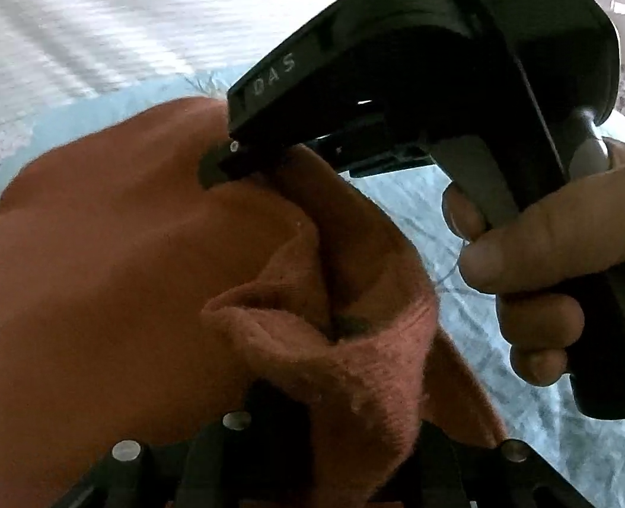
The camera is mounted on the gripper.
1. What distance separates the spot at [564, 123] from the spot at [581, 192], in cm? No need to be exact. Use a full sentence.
The actual distance between the spot at [564, 123] and the spot at [581, 192] is close to 2 cm.
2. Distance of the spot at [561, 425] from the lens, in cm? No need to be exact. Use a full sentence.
In this image, the depth of the spot at [561, 425] is roughly 17 cm.
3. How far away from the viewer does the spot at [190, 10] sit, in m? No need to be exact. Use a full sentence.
The spot at [190, 10] sits 0.34 m from the camera.
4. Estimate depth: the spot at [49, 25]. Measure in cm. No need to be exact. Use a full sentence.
Measured from the camera, the spot at [49, 25] is 26 cm away.
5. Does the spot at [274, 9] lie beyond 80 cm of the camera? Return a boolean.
false
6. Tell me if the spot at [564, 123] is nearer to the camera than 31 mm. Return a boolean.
false
